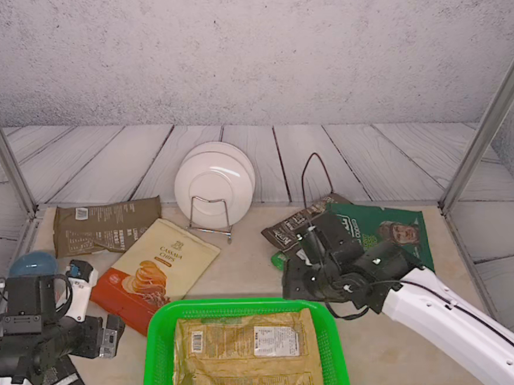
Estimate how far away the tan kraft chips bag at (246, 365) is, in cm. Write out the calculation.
Opposite edges: (172, 367), (321, 363)
Physical size ≈ 29.8 cm
Size in the image = √((321 − 172)² + (367 − 363)²) = 149 px
Focal length ≈ 440 px
Distance from the camera = focal length × physical size ÷ size in the image = 440 × 29.8 ÷ 149 = 88.0 cm
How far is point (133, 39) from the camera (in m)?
0.922
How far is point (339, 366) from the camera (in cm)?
83.7
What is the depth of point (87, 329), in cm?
68.2
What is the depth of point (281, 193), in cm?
123.8
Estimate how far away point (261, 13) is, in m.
0.886
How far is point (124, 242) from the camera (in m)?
1.130
